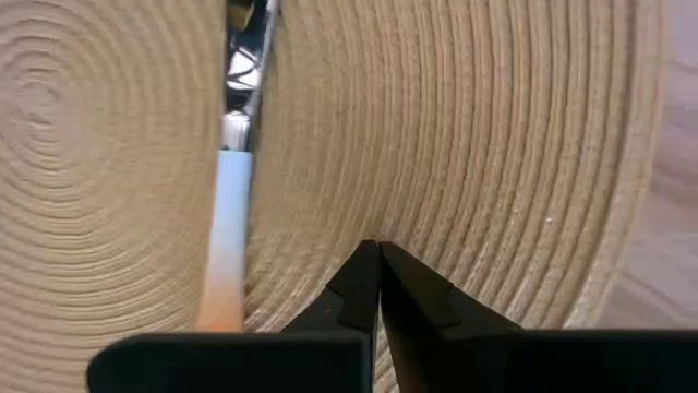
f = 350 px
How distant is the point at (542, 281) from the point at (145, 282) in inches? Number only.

5.1

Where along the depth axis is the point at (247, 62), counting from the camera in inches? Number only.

4.1

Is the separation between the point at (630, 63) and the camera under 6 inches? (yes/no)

Yes

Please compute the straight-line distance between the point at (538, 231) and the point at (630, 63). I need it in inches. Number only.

2.0

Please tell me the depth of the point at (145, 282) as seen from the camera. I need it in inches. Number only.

4.9

